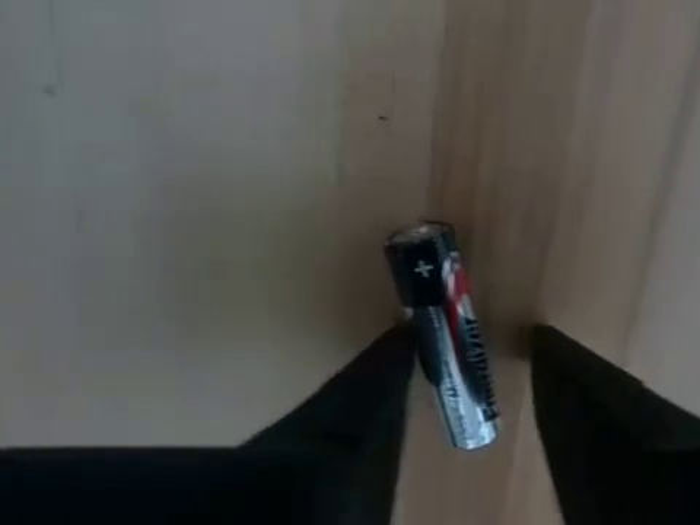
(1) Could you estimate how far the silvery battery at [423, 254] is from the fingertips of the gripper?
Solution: 1.3 inches
